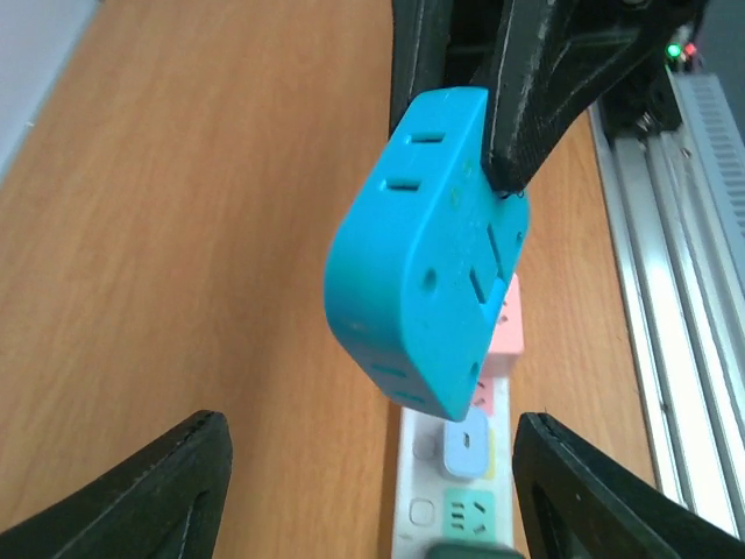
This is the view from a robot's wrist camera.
1. If the camera faces along -z, as in OpenGL, which would have the smaller z coordinate, the power strip or the light blue plug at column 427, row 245?
the power strip
2. Would the light blue plug need a longer hook than the power strip to pull it in to the camera?
no
3. If the gripper visits the power strip and then comes home, is the outward part of the trip rightward as seen from the wrist camera?
yes
4. Would nudging the power strip a little to the left in the camera's view make the gap between the power strip and the gripper smaller or larger?
smaller
